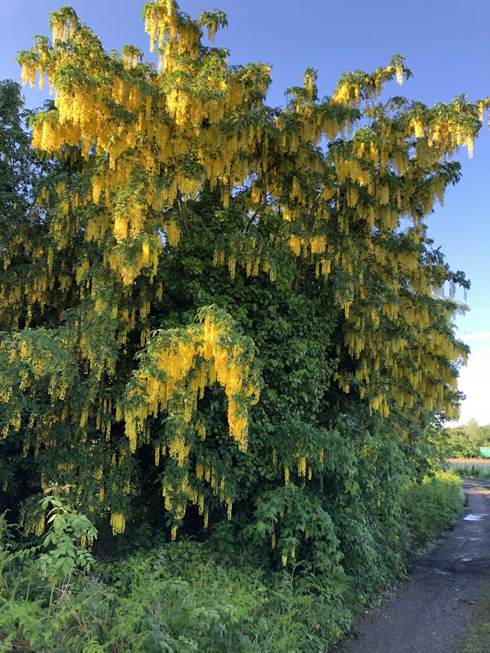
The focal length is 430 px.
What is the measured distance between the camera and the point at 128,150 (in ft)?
18.5

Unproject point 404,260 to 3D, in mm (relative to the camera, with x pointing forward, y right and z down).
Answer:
(7488, 2761, -1147)

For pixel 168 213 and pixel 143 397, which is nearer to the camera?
pixel 143 397

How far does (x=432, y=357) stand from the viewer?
8844mm

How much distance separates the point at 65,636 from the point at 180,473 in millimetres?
2556

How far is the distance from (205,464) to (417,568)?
555 cm

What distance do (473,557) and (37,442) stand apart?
29.2 feet

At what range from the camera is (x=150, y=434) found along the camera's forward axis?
19.2ft

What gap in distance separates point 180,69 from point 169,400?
426cm

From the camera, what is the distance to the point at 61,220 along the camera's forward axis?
6.29 m

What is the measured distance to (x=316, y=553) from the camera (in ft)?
18.5

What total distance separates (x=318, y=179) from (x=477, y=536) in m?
10.2

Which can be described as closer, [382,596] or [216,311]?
[216,311]

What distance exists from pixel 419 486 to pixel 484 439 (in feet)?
243

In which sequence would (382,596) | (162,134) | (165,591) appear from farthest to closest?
(382,596) > (162,134) > (165,591)

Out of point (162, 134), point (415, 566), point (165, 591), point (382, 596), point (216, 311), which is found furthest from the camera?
point (415, 566)

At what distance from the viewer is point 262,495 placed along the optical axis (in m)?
5.83

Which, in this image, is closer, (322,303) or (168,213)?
(168,213)

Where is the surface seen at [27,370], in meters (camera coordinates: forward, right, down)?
(4.69, -2.36, 0.47)

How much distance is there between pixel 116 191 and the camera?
5465 millimetres

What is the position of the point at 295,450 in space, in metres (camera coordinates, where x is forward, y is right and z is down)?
(5.77, 0.68, 1.65)

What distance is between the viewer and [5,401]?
4.57 meters

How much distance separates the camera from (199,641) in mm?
3301
